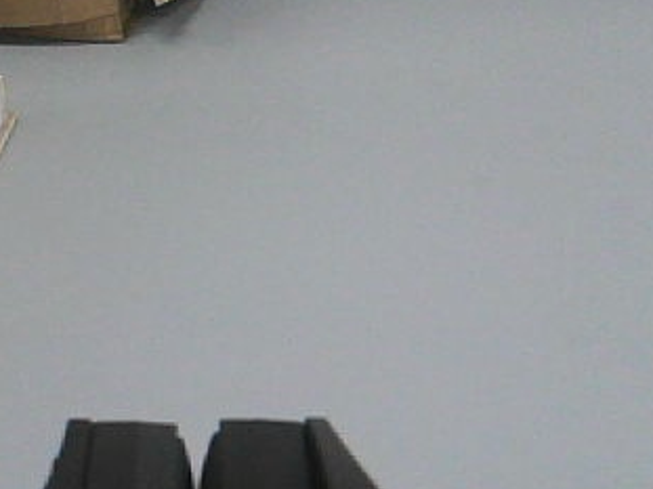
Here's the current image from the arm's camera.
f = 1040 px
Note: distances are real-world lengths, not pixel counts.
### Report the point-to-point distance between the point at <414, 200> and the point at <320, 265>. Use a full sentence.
The distance from the point at <414, 200> to the point at <320, 265> is 23 cm.

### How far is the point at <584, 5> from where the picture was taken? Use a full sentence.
The estimated depth of the point at <584, 5> from the camera is 230 cm.

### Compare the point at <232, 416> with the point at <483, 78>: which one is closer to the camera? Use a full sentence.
Of the point at <483, 78> and the point at <232, 416>, the one nearer the lens is the point at <232, 416>.

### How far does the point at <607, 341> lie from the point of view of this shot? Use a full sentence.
The point at <607, 341> lies at roughly 148 cm from the camera.

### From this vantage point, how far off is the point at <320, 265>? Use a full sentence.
From where the picture was taken, the point at <320, 265> is about 157 cm away.

